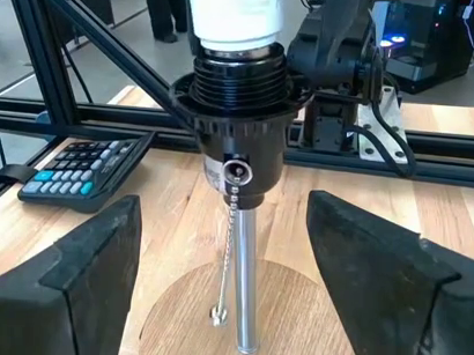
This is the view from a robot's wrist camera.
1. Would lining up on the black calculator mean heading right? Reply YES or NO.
NO
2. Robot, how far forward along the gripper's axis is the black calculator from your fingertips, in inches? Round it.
10
